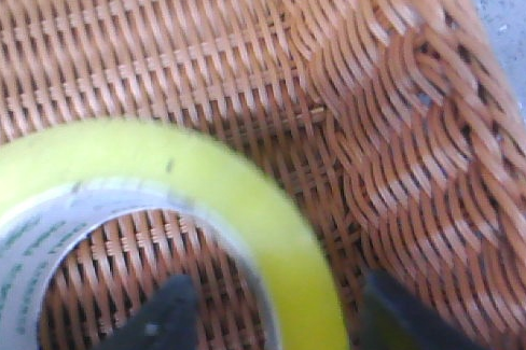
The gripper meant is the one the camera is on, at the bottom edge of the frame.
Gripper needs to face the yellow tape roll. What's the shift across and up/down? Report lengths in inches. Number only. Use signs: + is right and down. [-2.5, -0.7]
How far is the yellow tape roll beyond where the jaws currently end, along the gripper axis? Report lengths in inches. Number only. 0.9
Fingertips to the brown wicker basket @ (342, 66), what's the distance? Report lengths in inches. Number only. 3.8
